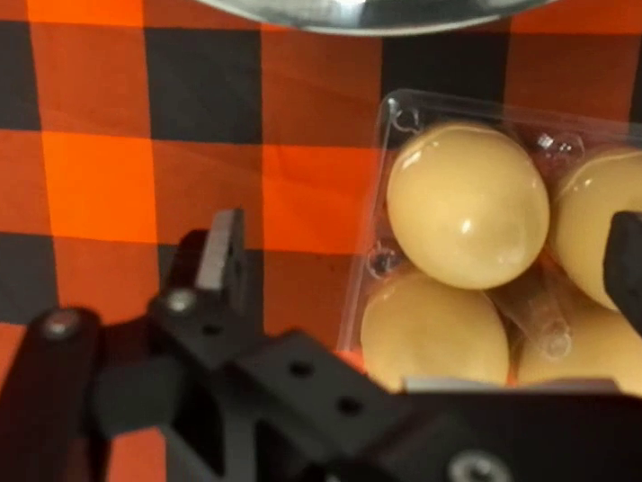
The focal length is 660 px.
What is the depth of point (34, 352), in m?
0.101
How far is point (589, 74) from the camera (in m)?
0.214
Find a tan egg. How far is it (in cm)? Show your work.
Location: (467, 200)
Endpoints: (419, 135), (514, 277)
Apparent span = sqrt((514 - 419)^2 + (277 - 135)^2) = 171 px
True span ≈ 4.7 cm
Depth = focal length * true span / apparent span = 660 * 4.7 / 171 = 18.1 cm
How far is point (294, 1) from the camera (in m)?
0.142
